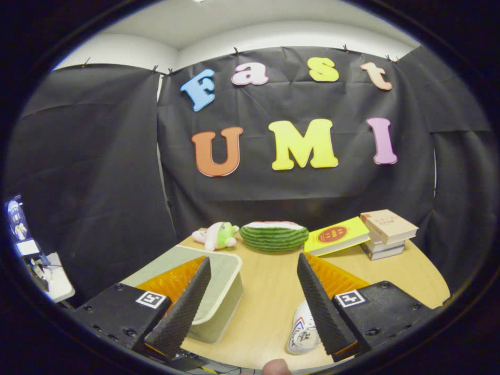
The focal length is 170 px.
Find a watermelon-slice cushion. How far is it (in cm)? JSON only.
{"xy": [274, 235], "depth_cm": 62.3}
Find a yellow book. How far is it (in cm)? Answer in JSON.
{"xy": [336, 235], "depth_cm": 59.0}
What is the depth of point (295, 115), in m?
0.732
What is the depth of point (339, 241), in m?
0.543
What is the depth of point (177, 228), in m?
1.075
